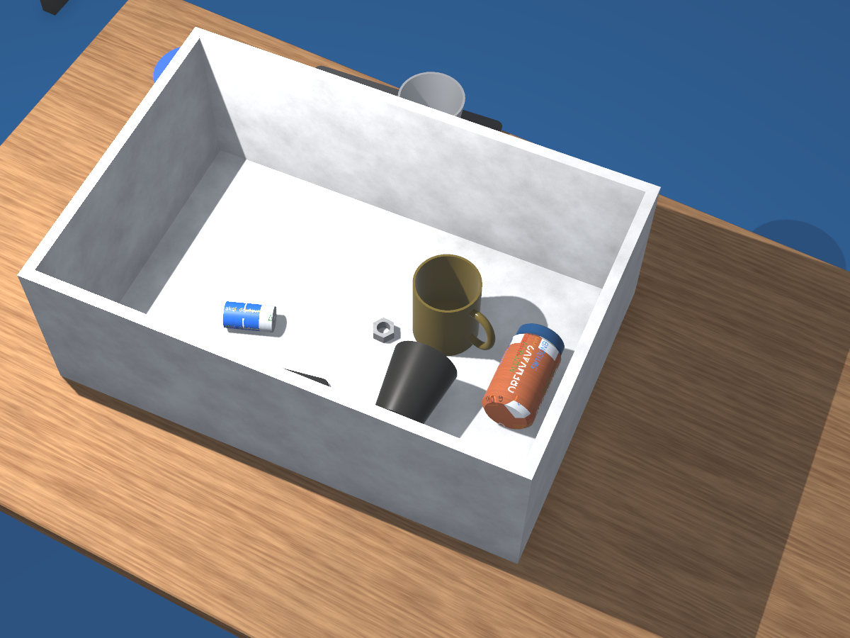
From the viewpoint of this shot, is the nut at pixel [381, 325] under 3 m away? (Y/N)
Y.
What's the range from the camera to the mug at pixel [449, 293] (m)?
About 1.75 m.
Find the depth of the cup at pixel [416, 381]. [m]
About 1.62 m.
How far away does the jar at pixel [523, 376] sit from the point where this was shot (m)?
About 1.63 m.
State how much farther from the camera the spot at pixel [736, 56] is than the spot at pixel [571, 345]. [m]
About 1.53 m.
How far from the spot at pixel [559, 403] is the spot at pixel [310, 246] (m)?
About 0.50 m.
